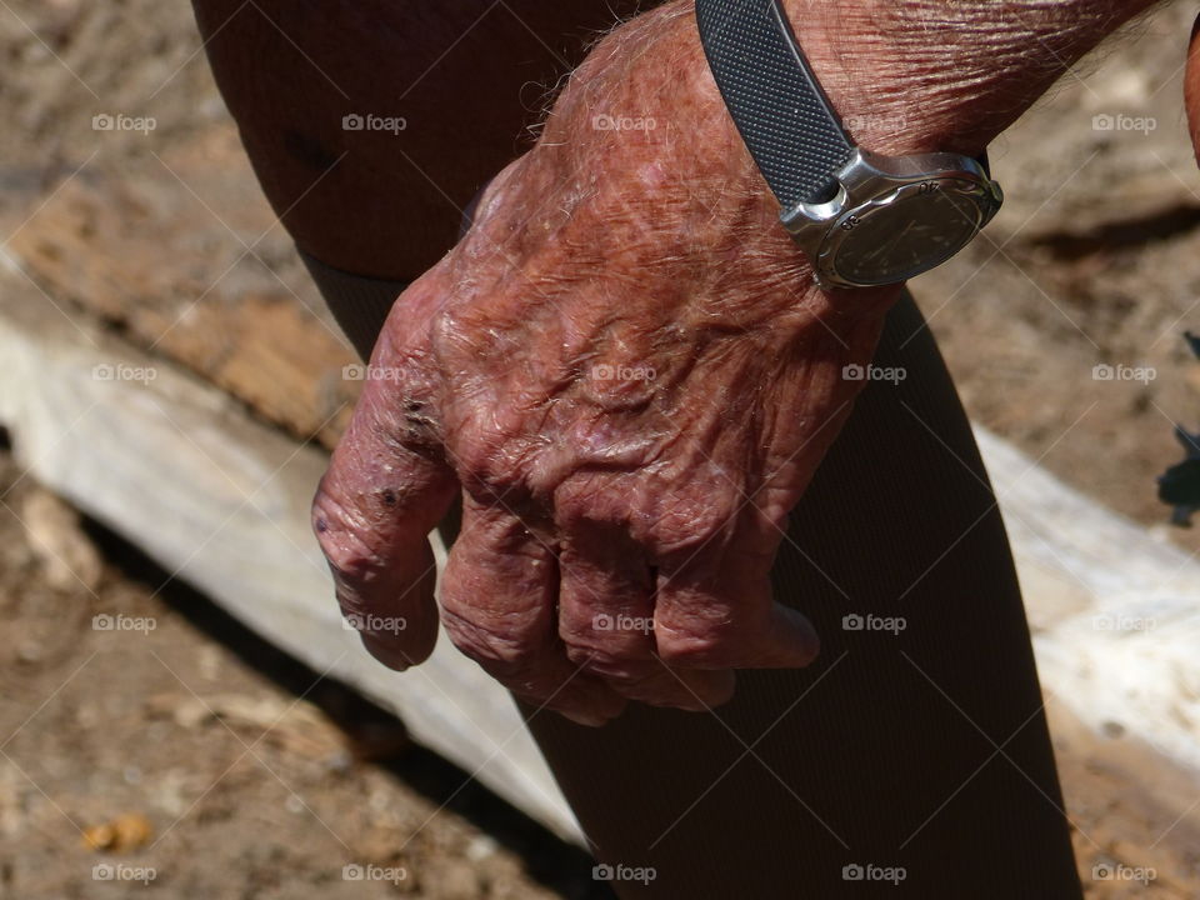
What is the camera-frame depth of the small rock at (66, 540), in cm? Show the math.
Edge pixels: (34, 489), (90, 592)
Physical size across the line of sight ≈ 27.2 cm
Size in the image = √((90 − 34)² + (592 − 489)²) = 117 px
Focal length ≈ 1360 px
Depth = focal length × physical size / size in the image = 1360 × 27.2 / 117 = 316.2 cm
